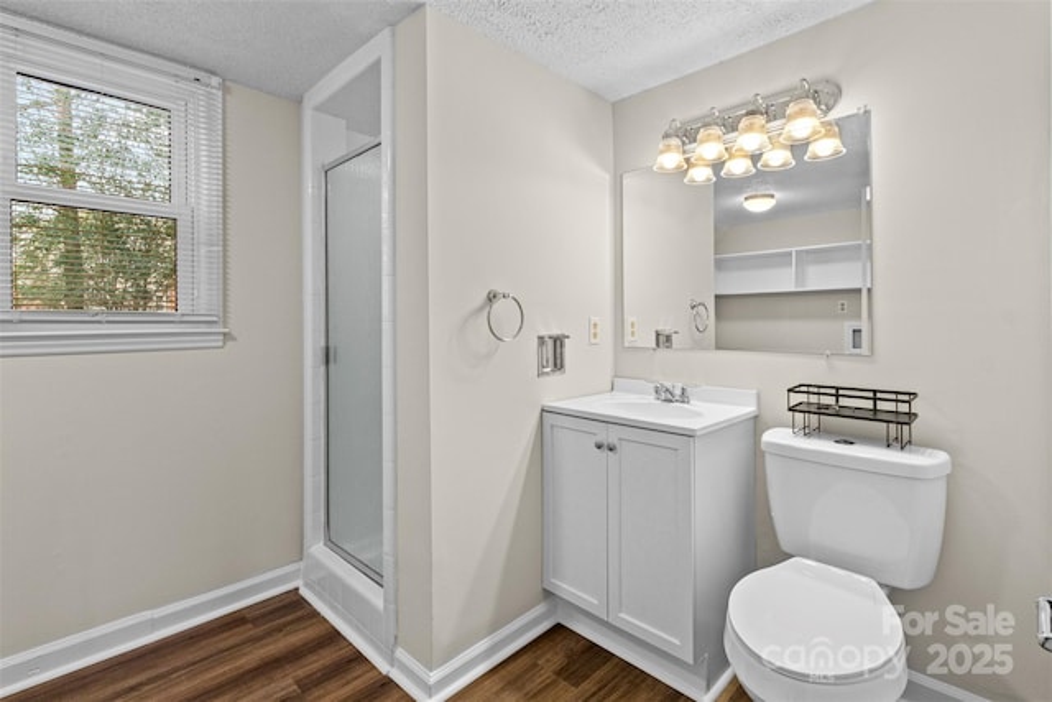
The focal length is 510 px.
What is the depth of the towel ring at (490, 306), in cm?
192.7
